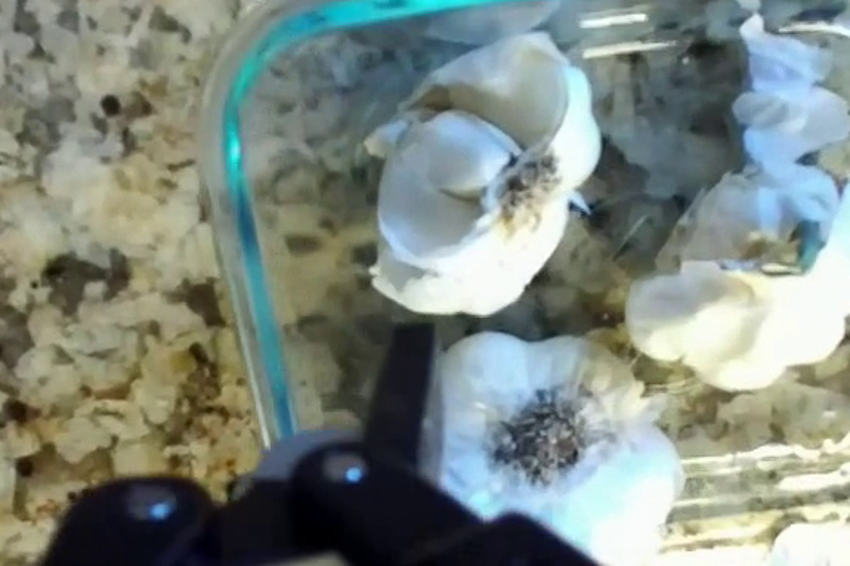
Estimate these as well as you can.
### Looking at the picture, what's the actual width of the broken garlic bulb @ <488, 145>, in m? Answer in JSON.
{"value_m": 0.045}

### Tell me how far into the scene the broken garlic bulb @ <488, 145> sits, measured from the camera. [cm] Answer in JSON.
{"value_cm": 21.7}

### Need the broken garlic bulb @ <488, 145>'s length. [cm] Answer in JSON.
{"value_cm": 6.5}

